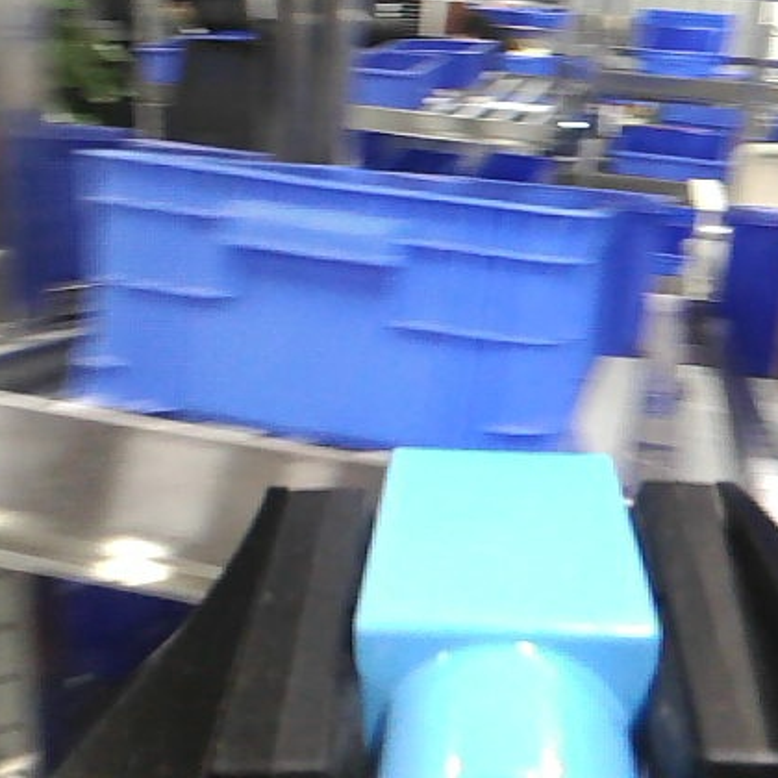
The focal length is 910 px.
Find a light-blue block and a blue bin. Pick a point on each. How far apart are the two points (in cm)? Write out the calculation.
Light-blue block: at (508, 625), depth ≈ 8.6 cm
Blue bin: at (760, 295), depth ≈ 94.2 cm
Offset in the image plane ≈ 27.3 cm
Depth offset = 94.2 - 8.6 = 85.6 cm
Total distance = √(offset in the image plane² + depth offset²) = √(27.3² + 85.6²) = 89.8 cm
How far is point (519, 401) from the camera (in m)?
0.548
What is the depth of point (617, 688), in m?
0.086
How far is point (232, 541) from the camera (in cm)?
54.5
